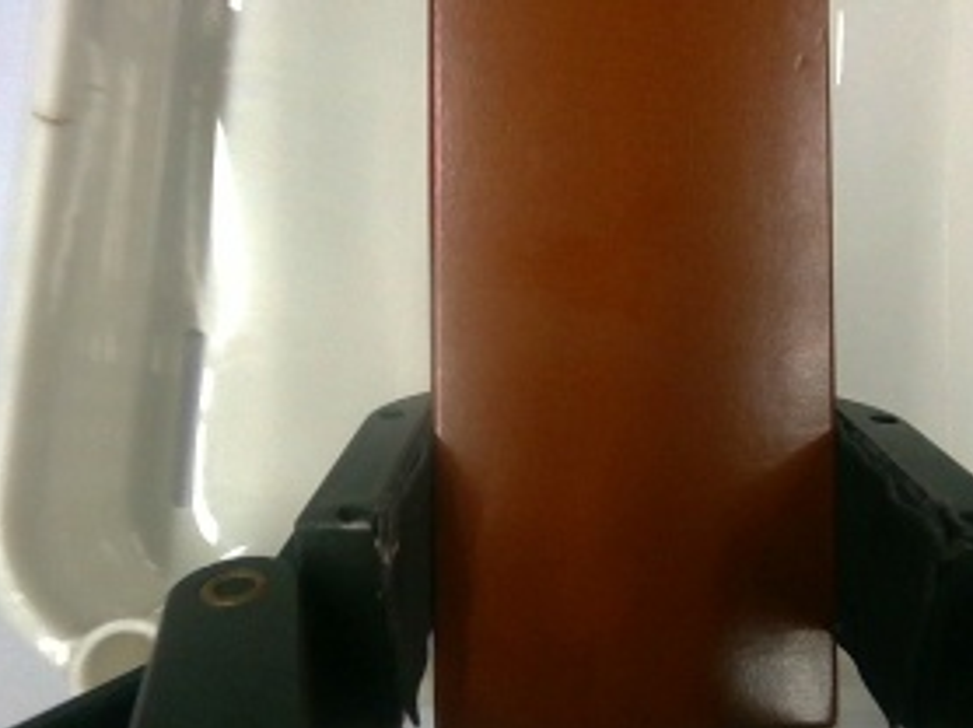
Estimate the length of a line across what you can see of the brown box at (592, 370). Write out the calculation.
Actual size: about 4.2 cm
Opposite edges: (435, 370), (831, 370)
Apparent size = 831 - 435 = 396 px
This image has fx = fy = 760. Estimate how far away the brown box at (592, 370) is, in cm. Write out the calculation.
Distance = focal length * actual size / apparent size = 760 * 4.2 / 396 = 8.1 cm
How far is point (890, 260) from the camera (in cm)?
17.1
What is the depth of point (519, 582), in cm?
7.9
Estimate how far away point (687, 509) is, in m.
0.080
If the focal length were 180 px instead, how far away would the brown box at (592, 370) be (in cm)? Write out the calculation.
Distance = focal length * actual size / apparent size = 180 * 4.2 / 396 = 1.9 cm
